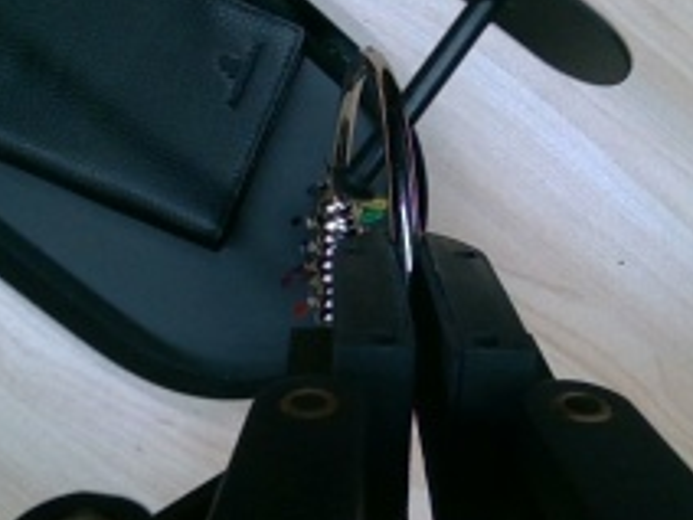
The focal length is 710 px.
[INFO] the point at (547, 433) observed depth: 69 mm
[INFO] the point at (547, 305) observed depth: 308 mm
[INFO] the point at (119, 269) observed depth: 296 mm
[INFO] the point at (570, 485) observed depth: 62 mm
